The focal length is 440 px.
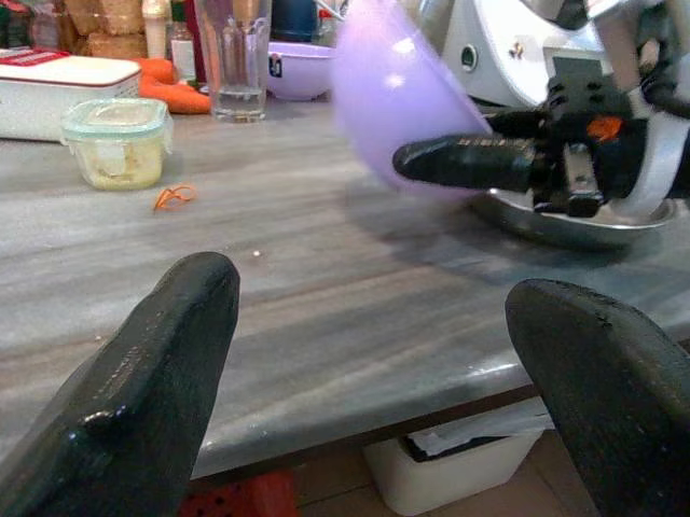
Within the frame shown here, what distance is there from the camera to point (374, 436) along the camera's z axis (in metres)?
0.181

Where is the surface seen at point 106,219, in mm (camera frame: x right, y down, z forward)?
(-156, -24, 280)

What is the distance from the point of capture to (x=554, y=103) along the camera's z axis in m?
0.221

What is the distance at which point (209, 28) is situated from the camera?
0.434 meters

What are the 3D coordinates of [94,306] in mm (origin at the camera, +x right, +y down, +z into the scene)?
(-122, 24, 208)

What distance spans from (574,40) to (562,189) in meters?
0.556

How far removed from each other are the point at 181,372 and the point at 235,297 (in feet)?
0.107

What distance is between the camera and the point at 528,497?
88.2cm

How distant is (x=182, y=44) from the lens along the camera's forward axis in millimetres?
577

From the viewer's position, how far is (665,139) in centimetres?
19.2

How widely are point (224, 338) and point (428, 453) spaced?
0.698 metres

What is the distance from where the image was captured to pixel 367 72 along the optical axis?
227 millimetres

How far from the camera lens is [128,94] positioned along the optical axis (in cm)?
39.0

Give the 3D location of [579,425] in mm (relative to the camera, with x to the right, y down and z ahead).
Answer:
(41, 30, 76)

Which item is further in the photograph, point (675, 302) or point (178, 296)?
point (675, 302)

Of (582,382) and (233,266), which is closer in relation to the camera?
(582,382)

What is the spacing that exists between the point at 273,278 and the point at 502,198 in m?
0.163

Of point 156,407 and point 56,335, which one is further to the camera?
point 56,335

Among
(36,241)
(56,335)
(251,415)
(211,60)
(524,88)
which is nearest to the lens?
(251,415)

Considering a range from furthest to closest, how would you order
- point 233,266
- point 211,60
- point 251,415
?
point 211,60, point 251,415, point 233,266

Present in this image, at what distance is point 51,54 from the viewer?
404 mm

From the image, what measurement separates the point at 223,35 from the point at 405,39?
28.8 cm

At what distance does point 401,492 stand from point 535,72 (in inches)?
29.36
